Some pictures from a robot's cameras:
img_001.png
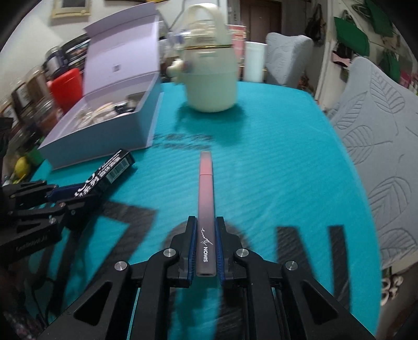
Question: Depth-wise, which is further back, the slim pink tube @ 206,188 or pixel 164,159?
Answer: pixel 164,159

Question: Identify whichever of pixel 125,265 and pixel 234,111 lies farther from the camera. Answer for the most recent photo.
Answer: pixel 234,111

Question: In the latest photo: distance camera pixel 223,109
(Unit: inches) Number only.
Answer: 10.0

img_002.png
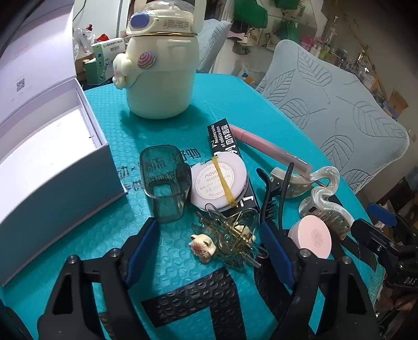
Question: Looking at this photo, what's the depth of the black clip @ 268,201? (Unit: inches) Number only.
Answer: 5.0

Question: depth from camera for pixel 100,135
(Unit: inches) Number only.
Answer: 3.7

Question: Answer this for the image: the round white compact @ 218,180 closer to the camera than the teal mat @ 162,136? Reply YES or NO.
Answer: YES

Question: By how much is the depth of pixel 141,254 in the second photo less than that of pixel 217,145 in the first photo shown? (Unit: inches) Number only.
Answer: 5.1

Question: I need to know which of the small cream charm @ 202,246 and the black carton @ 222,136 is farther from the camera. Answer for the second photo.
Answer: black carton

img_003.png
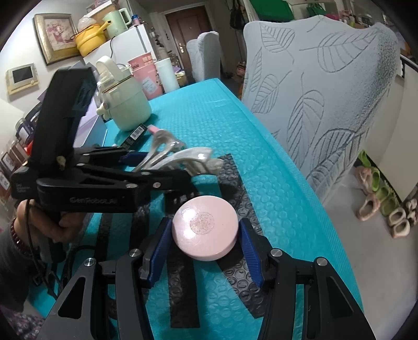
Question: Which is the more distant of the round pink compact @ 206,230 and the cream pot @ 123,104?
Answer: cream pot

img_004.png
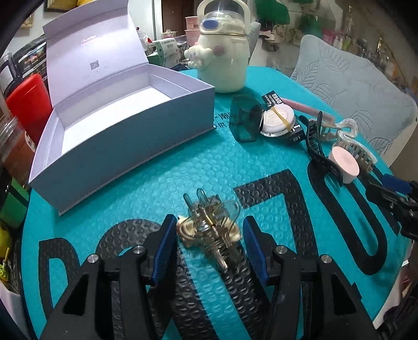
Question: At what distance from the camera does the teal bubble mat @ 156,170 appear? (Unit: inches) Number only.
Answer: 6.2

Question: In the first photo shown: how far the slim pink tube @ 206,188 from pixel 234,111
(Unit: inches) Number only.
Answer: 7.0

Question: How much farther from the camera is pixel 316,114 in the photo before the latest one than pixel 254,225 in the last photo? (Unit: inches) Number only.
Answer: 3.3

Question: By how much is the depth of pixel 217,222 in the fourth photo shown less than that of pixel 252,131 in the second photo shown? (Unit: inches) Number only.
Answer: 4.9

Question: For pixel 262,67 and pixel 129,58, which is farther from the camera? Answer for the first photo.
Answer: pixel 262,67

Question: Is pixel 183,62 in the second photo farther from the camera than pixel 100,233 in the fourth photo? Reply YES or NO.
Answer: YES

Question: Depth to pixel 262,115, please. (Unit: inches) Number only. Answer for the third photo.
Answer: 13.4

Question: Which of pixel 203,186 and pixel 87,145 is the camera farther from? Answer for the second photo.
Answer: pixel 87,145

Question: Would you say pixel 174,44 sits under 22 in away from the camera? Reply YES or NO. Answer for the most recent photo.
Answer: YES

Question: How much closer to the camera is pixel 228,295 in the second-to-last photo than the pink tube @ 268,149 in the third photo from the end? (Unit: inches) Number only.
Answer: 3.0

